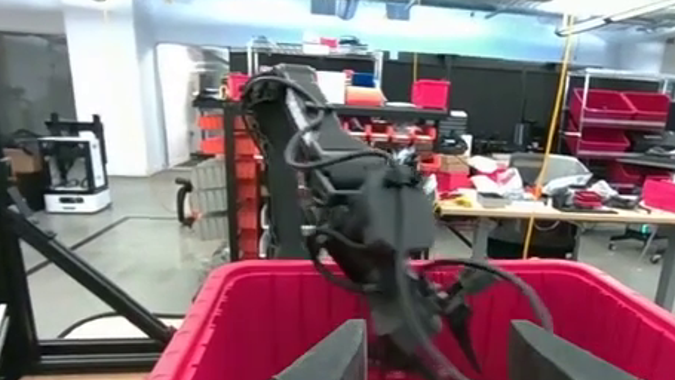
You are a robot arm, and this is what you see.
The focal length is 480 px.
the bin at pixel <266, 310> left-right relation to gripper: Left.
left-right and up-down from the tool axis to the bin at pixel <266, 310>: Left by 143 mm / down by 179 mm.
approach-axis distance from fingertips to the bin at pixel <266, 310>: 363 mm.
